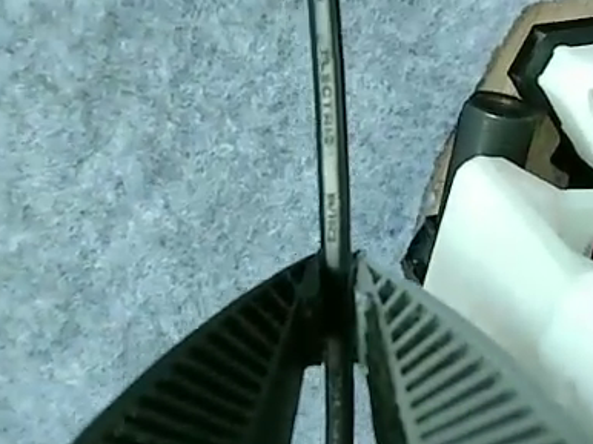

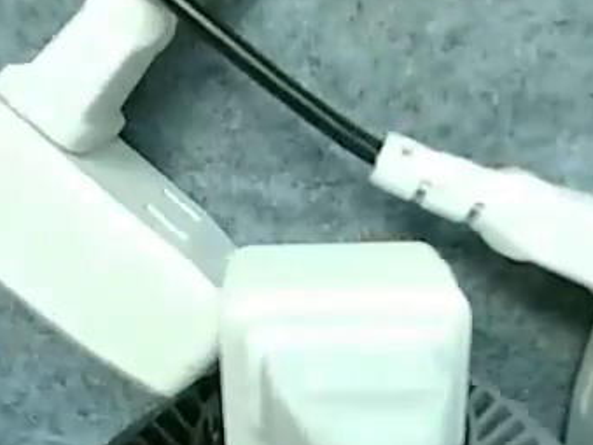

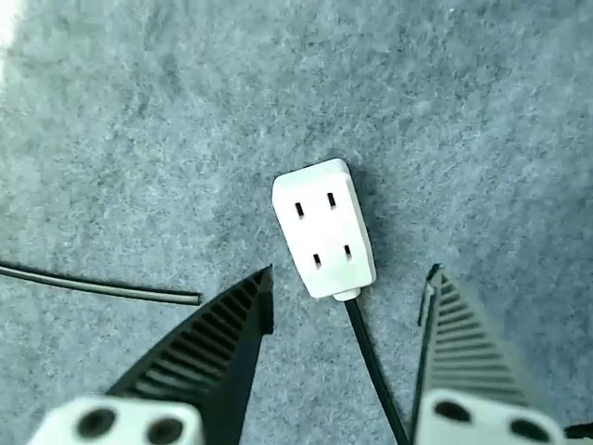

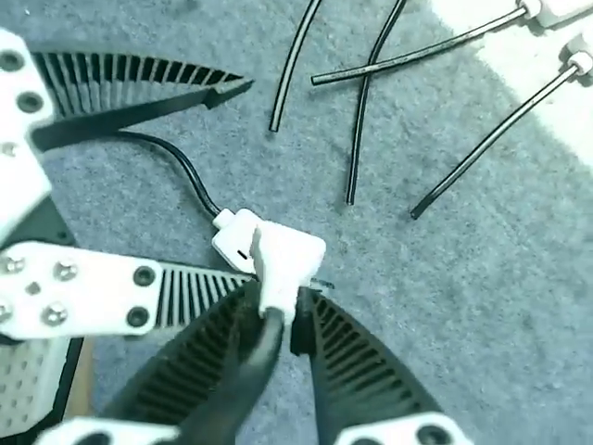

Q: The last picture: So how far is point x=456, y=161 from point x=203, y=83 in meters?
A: Somewhere around 0.162 metres.
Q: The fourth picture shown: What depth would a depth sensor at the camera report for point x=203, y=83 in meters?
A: The depth is 0.132 metres.
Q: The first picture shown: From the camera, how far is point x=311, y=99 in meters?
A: I'd say 0.153 metres.
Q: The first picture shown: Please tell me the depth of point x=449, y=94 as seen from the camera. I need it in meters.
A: It's 0.156 metres away.
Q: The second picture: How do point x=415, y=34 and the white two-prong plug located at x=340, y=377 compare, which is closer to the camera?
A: Closer: the white two-prong plug located at x=340, y=377
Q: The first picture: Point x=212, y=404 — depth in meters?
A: Its depth is about 0.096 metres.
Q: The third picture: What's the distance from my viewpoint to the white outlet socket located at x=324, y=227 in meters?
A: Roughly 0.151 metres from the viewpoint.
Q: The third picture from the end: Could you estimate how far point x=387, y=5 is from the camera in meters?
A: Roughly 0.119 metres from the viewpoint.
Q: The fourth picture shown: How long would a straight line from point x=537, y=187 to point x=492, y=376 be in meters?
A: Best guess: 0.112 metres.
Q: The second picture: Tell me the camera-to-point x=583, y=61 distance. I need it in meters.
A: 0.116 metres.
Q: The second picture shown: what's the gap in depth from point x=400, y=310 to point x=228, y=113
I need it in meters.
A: It's 0.034 metres deeper.
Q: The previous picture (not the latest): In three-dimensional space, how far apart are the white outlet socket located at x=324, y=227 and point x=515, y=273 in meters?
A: Around 0.085 metres.
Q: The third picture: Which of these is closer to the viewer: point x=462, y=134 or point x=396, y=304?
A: Point x=462, y=134 is closer to the camera.
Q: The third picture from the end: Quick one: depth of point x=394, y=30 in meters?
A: Its depth is about 0.120 metres.
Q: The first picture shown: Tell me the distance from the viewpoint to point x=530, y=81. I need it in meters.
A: It's about 0.156 metres away.
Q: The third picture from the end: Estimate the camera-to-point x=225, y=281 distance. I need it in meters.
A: It's 0.101 metres away.
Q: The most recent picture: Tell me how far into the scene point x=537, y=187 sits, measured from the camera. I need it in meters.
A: Approximately 0.242 metres.
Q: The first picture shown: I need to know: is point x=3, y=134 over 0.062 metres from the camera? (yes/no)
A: yes
